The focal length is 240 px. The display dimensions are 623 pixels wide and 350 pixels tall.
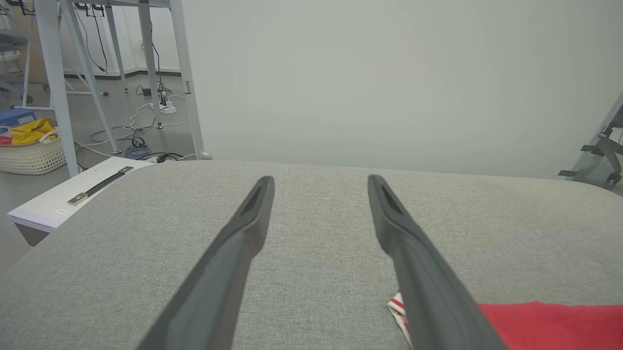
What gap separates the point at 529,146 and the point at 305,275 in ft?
2.622

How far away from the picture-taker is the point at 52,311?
206 millimetres

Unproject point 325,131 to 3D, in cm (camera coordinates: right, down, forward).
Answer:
(4.5, -10.3, 68.3)

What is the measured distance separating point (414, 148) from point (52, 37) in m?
1.178

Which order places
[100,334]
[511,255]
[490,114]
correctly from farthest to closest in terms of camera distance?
[490,114], [511,255], [100,334]

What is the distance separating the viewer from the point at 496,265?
278mm

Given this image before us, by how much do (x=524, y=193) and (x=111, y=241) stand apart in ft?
2.221

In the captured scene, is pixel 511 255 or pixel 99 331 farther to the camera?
pixel 511 255

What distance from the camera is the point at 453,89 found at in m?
0.605

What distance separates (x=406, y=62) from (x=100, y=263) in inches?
26.71

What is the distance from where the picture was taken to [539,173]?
72.5 centimetres

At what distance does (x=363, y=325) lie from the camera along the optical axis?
0.708 ft

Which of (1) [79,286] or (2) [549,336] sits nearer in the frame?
(2) [549,336]

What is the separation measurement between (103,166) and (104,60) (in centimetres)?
234.0

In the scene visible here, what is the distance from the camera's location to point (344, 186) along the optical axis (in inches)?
15.99

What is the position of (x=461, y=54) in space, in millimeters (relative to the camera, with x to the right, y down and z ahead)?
(366, -273, 562)

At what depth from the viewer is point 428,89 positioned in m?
0.609

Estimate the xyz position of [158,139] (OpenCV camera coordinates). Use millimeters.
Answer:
(-879, -162, 1362)

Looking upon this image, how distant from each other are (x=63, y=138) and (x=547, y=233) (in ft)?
4.556

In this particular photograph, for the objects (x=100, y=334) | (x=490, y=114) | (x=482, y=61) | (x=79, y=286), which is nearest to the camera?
(x=100, y=334)

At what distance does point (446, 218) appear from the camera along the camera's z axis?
347 mm

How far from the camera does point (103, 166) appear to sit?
2.518 feet

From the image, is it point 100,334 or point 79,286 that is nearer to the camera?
point 100,334
